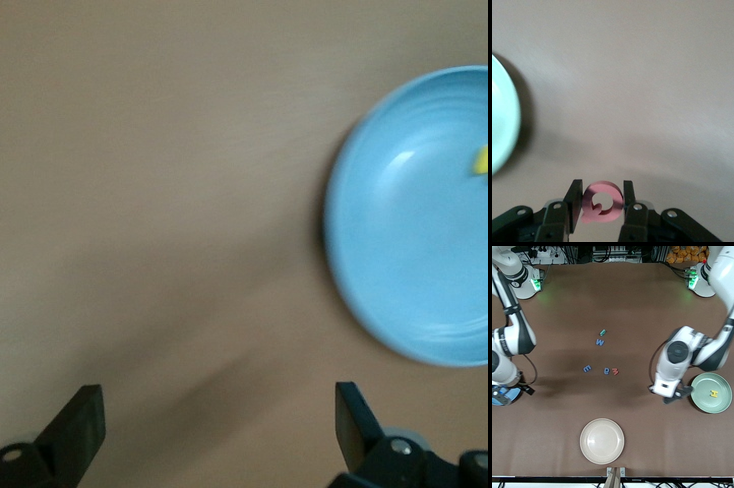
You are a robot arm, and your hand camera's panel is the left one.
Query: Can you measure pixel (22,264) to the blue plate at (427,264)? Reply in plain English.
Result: Somewhere around 27.2 cm.
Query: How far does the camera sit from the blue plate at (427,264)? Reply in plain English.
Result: Depth: 27.5 cm.
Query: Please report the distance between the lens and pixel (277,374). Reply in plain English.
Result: Somewhere near 27.4 cm.
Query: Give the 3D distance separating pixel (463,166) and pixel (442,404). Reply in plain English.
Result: Around 17.4 cm.
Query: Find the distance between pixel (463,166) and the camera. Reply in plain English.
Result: Its depth is about 27.4 cm.
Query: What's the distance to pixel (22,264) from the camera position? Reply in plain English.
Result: 25.3 cm, roughly.
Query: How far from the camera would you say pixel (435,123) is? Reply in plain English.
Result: Estimated at 26.9 cm.
